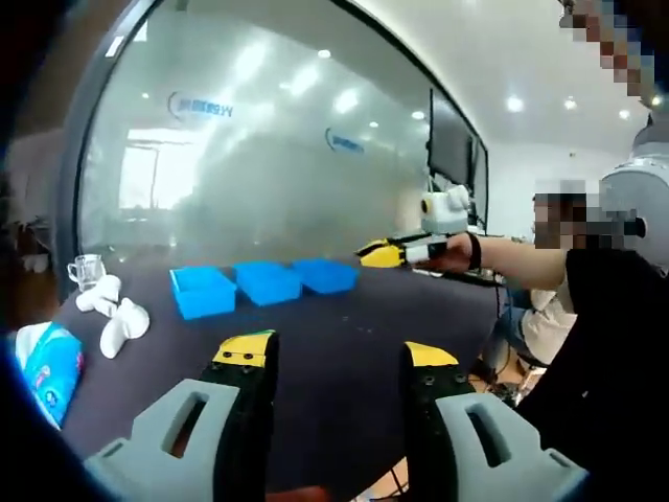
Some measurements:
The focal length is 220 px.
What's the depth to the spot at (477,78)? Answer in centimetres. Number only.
140.8
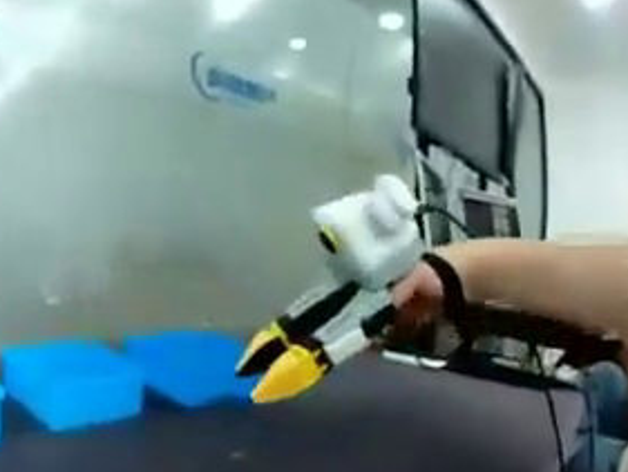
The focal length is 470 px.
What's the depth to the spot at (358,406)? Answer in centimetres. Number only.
56.4
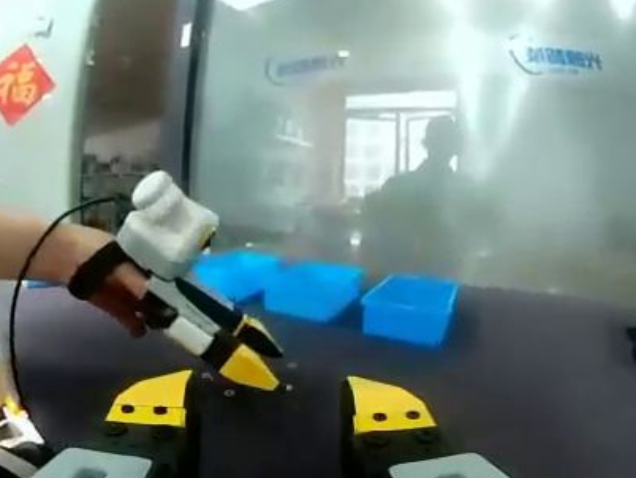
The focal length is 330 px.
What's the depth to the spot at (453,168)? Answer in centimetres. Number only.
68.4
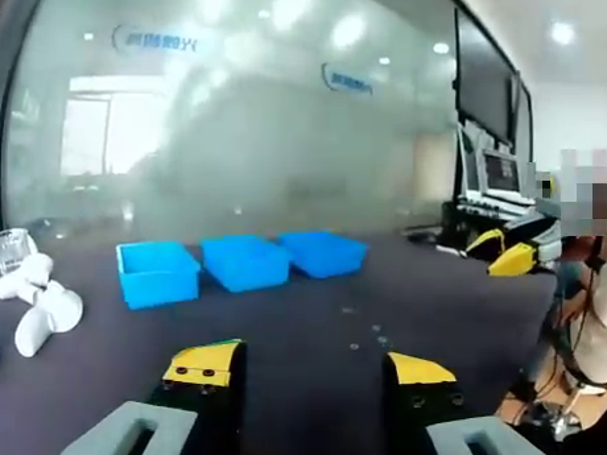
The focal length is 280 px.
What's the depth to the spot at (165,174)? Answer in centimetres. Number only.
63.2
